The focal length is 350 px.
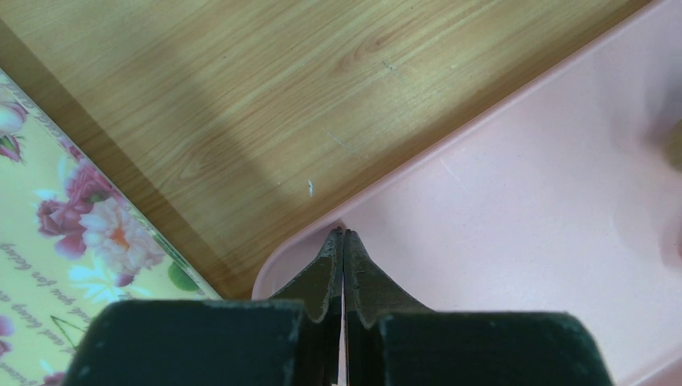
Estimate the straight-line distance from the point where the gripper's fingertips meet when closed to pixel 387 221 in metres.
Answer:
0.02

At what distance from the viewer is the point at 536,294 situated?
0.18m

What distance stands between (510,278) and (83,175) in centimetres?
19.3

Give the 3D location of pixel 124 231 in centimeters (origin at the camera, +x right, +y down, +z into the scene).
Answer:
(-8.7, 1.4, 13.5)

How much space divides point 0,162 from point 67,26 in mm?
53

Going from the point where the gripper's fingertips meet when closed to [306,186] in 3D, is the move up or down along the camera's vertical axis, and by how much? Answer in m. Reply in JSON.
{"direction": "up", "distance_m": 0.022}

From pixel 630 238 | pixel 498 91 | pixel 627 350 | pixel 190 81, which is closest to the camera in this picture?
pixel 190 81

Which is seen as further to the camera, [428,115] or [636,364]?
[636,364]

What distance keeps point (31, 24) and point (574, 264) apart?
250 millimetres

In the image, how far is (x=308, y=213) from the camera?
0.489 ft

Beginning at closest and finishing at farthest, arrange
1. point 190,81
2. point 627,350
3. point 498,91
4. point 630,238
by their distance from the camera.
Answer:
point 190,81 < point 498,91 < point 630,238 < point 627,350

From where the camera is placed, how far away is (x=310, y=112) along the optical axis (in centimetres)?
13.7

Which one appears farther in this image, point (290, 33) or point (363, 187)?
point (363, 187)

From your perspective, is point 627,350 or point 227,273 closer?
point 227,273

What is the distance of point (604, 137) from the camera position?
0.16 meters

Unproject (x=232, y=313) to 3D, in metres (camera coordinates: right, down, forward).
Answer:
(-0.011, 0.011, 0.034)

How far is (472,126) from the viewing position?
0.485 feet

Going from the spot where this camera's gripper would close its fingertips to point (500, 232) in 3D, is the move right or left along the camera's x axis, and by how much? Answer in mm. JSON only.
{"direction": "right", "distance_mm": 75}

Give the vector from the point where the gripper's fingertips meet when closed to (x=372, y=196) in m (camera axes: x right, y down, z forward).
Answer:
(0.012, -0.017, 0.000)

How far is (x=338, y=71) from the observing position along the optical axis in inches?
5.30

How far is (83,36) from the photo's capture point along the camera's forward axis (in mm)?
117

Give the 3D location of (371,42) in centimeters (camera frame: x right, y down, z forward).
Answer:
(0.9, -5.9, 13.3)

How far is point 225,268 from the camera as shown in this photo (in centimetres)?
15.0

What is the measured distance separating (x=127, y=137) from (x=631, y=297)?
264mm

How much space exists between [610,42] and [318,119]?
130 mm

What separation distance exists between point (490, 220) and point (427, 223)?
0.103 feet

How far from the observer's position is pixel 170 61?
12.4cm
